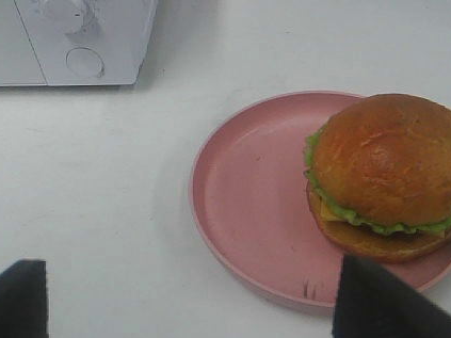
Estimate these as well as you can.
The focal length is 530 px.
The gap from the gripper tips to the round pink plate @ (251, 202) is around 32.6 centimeters.
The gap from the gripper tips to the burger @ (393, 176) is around 25.0 centimeters.
